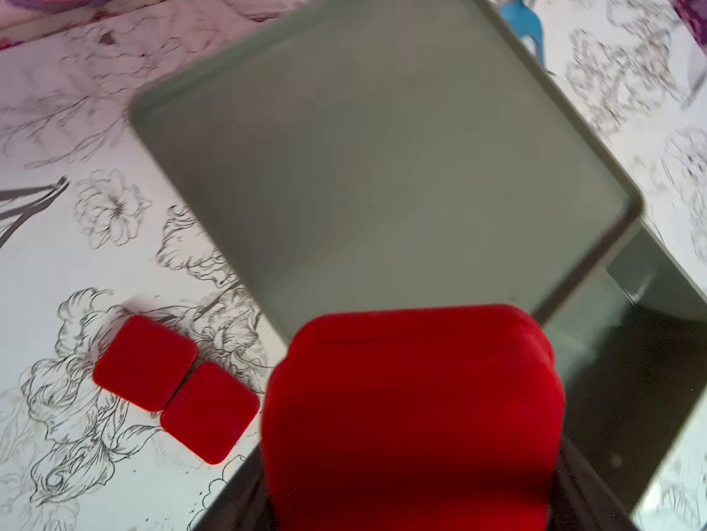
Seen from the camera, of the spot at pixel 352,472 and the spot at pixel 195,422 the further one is the spot at pixel 195,422.
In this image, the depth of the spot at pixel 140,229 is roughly 40cm.
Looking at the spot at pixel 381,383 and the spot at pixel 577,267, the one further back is the spot at pixel 577,267.
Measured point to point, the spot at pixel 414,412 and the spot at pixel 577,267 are 18cm apart.
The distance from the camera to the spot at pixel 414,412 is 7cm.
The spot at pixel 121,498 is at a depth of 37cm.
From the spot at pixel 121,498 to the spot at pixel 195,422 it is 7cm.
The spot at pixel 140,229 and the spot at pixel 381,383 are 38cm apart.
